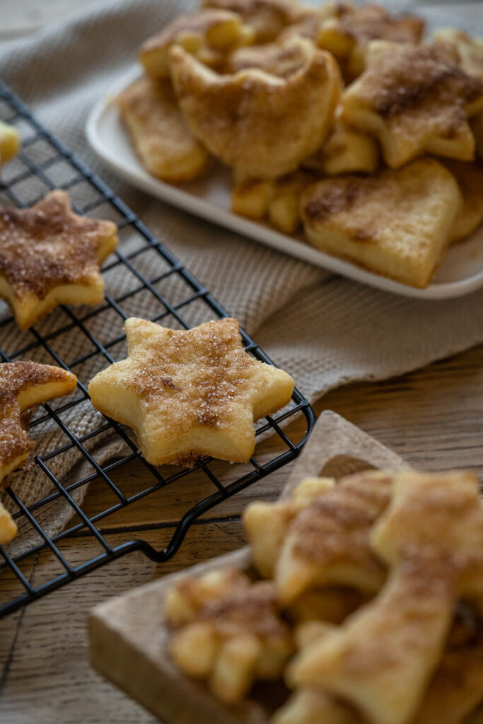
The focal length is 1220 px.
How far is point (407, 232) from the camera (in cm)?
44.9
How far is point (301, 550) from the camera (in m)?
0.316
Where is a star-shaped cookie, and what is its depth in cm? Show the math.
Position in the image: (190, 392)
Opposite edges: (90, 382), (288, 401)
Apparent span = √((288 - 90)² + (401 - 382)²) = 199 px
Physical span ≈ 6.3 cm
Depth = focal length × physical span / apparent span = 1220 × 6.3 / 199 = 38.6 cm
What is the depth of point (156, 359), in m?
0.396
